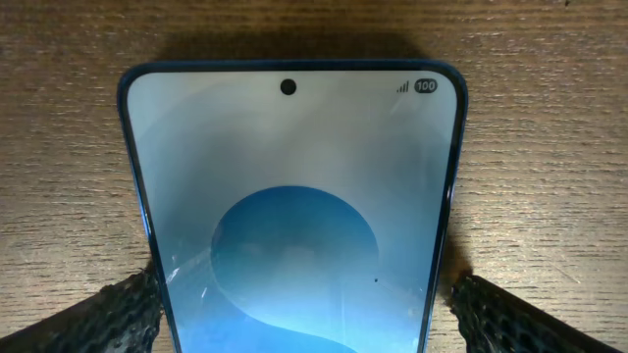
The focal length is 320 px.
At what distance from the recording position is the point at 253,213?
78mm

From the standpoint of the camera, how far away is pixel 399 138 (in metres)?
0.071

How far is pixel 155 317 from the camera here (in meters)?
0.092

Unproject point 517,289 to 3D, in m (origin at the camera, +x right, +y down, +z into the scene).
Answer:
(0.062, 0.034, 0.096)

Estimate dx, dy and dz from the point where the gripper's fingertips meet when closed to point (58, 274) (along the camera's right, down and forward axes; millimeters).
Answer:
(-77, -4, 1)

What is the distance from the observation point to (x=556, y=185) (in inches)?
3.32

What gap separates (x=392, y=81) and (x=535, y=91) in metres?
0.038

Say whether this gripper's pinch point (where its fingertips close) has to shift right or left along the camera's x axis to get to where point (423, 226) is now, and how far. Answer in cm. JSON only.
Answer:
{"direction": "right", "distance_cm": 2.8}

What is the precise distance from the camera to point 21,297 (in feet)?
0.325

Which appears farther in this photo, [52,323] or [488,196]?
[488,196]

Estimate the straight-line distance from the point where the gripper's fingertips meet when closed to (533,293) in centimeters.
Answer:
6.8

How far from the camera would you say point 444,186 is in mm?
76

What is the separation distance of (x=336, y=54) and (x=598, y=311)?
113mm

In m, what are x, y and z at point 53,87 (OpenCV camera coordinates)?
(-0.063, -0.022, 0.076)

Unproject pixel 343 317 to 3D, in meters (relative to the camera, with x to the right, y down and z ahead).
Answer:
(0.008, 0.039, 0.089)

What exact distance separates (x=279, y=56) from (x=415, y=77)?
1.21 inches

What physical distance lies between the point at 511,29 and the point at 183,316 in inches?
4.37

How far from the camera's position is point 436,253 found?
8.2 centimetres

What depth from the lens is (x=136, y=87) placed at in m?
0.068

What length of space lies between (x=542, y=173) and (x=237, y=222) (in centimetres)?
8.0

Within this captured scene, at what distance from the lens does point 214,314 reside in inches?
3.50

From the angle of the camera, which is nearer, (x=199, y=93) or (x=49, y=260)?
(x=199, y=93)

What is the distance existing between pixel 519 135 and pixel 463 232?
3.0 centimetres
